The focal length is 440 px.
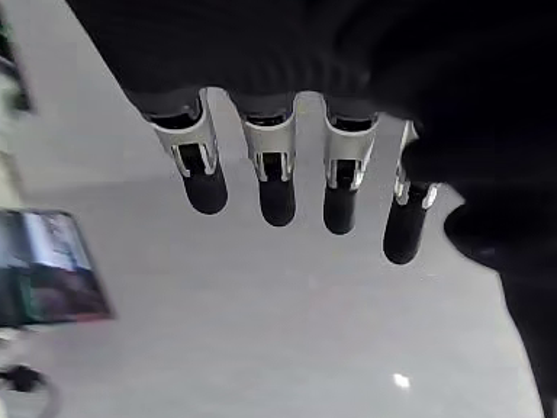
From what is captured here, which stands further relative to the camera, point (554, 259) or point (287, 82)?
point (287, 82)

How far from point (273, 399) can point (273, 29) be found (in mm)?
687

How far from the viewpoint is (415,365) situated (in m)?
0.72

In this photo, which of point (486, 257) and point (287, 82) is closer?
point (486, 257)

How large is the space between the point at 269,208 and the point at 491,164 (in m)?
0.15

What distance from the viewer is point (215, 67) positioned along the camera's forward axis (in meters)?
0.08

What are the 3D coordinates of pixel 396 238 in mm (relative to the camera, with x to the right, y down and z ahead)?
(53, 14, 189)

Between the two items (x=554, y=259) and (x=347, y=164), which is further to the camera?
(x=347, y=164)

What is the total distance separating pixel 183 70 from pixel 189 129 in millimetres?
51

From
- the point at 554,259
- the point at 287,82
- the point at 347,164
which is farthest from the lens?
the point at 347,164

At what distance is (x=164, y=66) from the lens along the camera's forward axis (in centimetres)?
8.6

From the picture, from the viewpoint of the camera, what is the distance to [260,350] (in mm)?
743

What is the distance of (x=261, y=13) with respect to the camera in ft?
0.22

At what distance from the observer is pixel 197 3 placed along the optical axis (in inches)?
2.61

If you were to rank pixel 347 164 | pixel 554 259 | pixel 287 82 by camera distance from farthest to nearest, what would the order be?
pixel 347 164 → pixel 287 82 → pixel 554 259

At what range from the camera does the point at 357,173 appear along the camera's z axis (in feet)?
0.54

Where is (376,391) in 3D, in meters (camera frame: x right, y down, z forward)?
(0.163, 0.304, 0.678)

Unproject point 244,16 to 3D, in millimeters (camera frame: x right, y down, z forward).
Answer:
(-5, -27, 68)

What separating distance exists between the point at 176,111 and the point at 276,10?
0.06 m

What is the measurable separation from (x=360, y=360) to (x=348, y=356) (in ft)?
0.07

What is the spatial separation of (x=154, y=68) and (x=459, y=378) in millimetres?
768

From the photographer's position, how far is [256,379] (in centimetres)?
69.9

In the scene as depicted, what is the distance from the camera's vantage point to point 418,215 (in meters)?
0.17
